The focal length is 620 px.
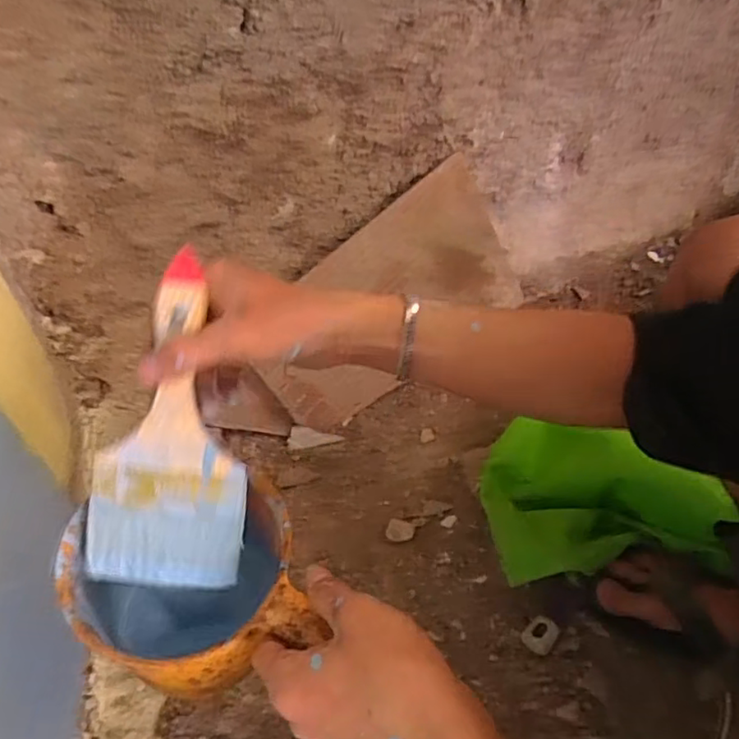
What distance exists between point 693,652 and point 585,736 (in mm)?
137

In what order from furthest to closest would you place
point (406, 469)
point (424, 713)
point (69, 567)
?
point (406, 469) > point (69, 567) > point (424, 713)

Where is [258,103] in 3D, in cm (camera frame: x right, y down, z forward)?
(-12.3, -29.4, 68.2)

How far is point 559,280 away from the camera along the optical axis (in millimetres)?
1103

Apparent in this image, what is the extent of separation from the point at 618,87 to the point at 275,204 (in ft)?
1.893

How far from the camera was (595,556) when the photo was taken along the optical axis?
661mm

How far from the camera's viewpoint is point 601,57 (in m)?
0.895

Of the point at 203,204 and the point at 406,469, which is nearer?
the point at 203,204

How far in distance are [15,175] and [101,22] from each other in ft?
0.561

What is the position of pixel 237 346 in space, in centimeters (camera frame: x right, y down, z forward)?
(-7.7, -1.4, 36.3)

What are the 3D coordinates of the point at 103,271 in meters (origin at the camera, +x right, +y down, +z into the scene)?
(-0.312, -0.115, 0.723)

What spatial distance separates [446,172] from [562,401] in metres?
0.526

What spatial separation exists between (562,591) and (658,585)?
0.338 ft

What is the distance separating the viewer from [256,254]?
0.799m

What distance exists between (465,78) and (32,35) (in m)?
0.493

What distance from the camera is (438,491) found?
83.2 centimetres

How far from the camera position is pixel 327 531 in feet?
2.539

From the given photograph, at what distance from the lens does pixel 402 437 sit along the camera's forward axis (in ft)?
2.911

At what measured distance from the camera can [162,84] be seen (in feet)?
2.033

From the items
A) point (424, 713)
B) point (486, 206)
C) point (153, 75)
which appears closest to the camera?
point (424, 713)

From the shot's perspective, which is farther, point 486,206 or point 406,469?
point 486,206

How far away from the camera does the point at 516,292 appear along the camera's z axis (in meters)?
0.996
